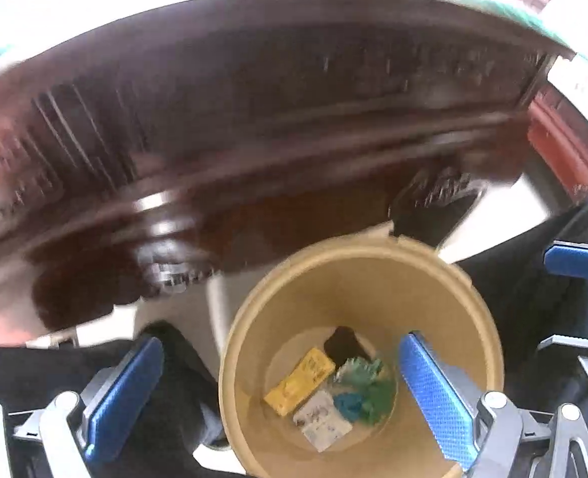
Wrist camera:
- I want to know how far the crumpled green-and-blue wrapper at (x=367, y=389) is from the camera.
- 0.444 m
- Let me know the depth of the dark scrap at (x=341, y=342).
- 0.467 m
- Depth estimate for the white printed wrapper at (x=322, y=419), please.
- 0.421 m
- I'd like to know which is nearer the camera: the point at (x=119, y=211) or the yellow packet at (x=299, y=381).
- the point at (x=119, y=211)
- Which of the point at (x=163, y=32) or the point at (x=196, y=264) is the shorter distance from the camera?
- the point at (x=163, y=32)
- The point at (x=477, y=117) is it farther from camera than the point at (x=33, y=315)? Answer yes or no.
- yes
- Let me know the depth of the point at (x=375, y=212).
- 0.318 m
